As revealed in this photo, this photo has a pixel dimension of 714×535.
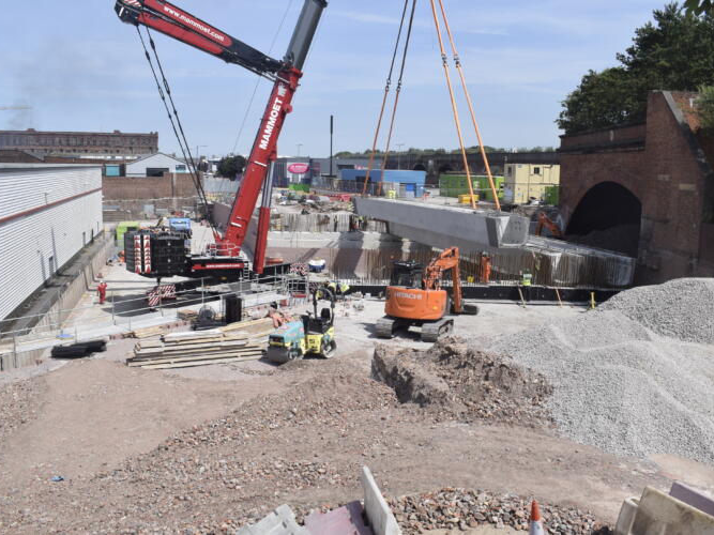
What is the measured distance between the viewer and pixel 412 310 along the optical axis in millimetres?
21692

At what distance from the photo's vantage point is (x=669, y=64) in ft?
153

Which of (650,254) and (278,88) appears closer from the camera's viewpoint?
(278,88)

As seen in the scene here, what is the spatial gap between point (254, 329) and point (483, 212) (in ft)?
37.2

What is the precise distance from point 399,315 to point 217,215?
38.4 meters

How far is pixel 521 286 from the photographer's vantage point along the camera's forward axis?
92.7 feet

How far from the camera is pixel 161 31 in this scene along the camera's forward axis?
22.5 metres

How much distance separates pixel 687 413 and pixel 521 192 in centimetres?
4653

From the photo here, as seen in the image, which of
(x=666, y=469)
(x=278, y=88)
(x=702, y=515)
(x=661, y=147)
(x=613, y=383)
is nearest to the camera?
(x=702, y=515)

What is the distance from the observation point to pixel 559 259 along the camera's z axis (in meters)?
29.5

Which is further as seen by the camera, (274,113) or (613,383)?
(274,113)

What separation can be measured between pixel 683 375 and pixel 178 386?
39.2 ft

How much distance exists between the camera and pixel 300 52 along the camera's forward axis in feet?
82.4

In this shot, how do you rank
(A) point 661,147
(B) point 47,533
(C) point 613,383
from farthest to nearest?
(A) point 661,147 > (C) point 613,383 > (B) point 47,533

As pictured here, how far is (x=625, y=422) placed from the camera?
454 inches

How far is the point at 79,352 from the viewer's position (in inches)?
730

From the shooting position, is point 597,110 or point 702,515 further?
point 597,110

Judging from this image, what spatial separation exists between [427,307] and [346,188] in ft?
195

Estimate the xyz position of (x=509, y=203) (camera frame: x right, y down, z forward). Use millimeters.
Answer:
(13511, -5657, 55615)

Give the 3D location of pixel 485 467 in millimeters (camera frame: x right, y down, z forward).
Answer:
(2017, 3132, 9836)

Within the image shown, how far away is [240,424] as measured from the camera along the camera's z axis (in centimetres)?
1249

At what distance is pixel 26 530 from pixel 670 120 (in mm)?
29683

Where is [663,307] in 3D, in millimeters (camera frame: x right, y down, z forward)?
(9718, 1274, 19688)
